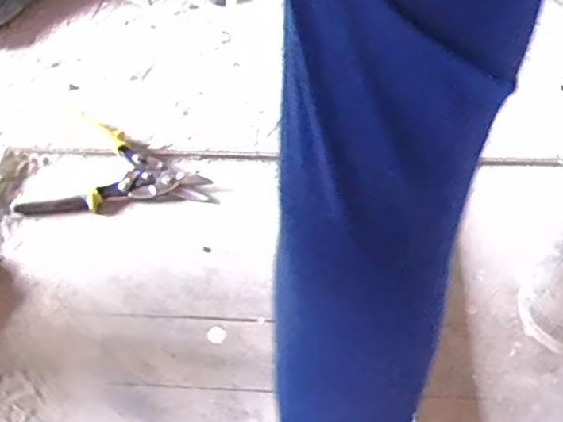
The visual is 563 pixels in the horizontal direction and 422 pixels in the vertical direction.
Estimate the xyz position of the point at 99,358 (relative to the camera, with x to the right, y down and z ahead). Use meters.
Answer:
(-0.186, 0.151, 0.619)

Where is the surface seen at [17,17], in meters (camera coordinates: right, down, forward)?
(-0.437, -0.321, 1.003)

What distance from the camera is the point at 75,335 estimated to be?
2.093 feet

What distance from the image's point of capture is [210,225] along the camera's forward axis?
73.2 centimetres

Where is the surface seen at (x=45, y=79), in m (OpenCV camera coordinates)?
(-0.353, -0.197, 0.907)

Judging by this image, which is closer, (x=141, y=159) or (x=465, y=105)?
(x=465, y=105)

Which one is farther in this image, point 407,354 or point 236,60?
point 236,60

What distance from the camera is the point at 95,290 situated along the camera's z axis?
2.209 feet

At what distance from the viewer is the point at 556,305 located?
0.579 m

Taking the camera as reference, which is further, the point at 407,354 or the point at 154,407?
the point at 154,407

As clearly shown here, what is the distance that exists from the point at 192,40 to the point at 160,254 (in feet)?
1.442

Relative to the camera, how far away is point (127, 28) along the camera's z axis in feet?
3.354

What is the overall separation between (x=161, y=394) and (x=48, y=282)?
197 mm

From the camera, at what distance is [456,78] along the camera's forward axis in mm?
201

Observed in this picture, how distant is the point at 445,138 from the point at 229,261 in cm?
50.0

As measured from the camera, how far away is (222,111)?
85.4cm

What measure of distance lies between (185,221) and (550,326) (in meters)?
0.422

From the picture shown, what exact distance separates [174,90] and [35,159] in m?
0.217

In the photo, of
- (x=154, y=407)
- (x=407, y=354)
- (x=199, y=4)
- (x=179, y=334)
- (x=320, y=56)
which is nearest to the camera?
(x=320, y=56)

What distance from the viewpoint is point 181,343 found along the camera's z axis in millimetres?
627

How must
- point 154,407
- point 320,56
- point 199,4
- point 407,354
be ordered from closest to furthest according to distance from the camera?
point 320,56, point 407,354, point 154,407, point 199,4

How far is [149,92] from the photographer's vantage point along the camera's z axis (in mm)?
892

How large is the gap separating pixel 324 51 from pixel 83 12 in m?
0.979
